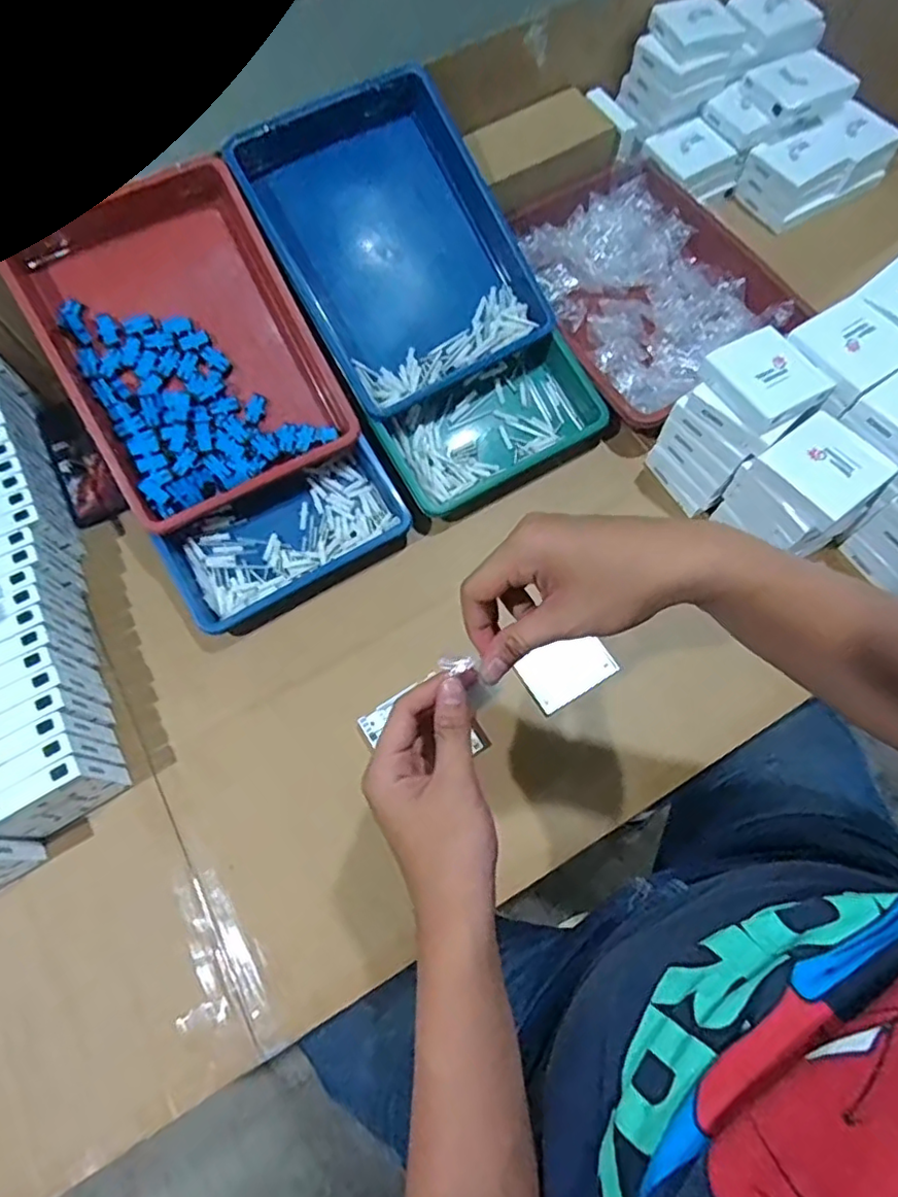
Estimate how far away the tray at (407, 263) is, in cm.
65.4
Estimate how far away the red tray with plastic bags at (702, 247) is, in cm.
73.5
